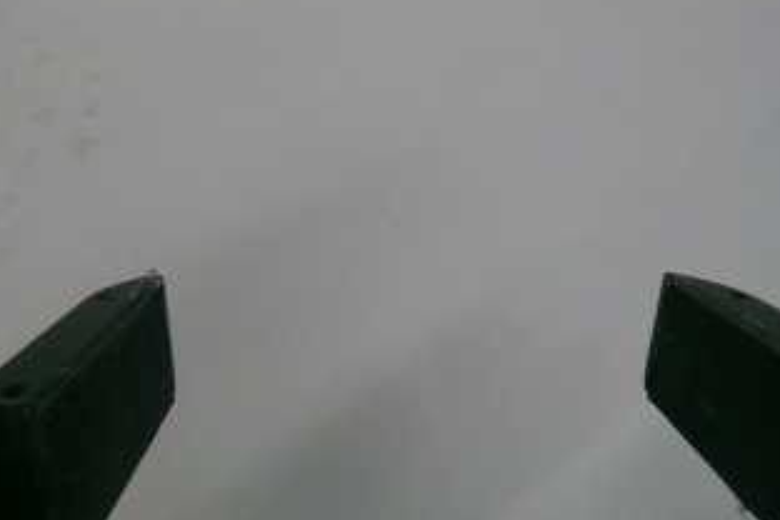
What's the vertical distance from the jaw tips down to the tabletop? about 4.8 cm
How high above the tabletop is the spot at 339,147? about 0.0 cm
